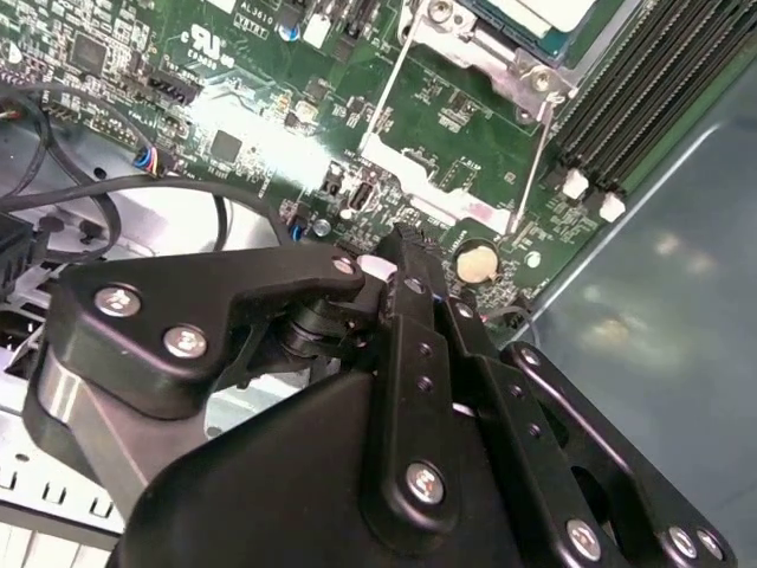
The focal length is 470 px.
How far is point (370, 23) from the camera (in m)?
0.171
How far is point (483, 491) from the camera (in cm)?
7.5
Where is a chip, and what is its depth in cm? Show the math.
Position in the image: (88, 53)
Edge pixels: (81, 68), (95, 41)
Span in pixels = sqrt((95 - 81)**2 + (68 - 41)**2) = 30 px
Actual span ~ 1.2 cm
Depth = focal length * actual span / span in pixels = 470 * 1.2 / 30 = 18.8 cm
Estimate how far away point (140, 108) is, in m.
0.187
